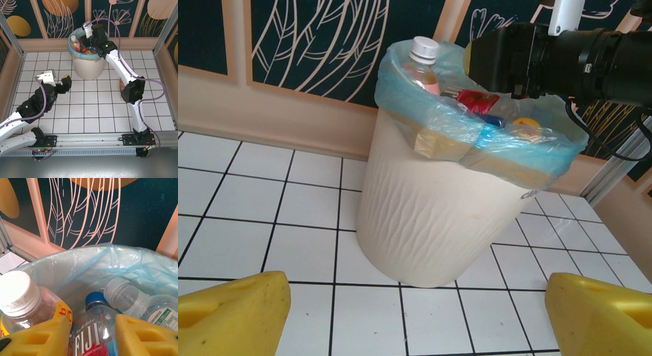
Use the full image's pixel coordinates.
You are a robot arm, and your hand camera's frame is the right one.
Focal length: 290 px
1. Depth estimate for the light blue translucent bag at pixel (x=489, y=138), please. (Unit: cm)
roughly 26.1 cm
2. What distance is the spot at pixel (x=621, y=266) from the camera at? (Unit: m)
roughly 0.668 m
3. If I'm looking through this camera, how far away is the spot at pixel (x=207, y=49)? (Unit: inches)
roughly 19.9 in
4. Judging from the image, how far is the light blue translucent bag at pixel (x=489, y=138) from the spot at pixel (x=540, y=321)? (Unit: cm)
roughly 38.4 cm
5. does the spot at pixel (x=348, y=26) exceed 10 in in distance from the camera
yes
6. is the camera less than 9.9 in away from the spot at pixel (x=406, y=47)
no
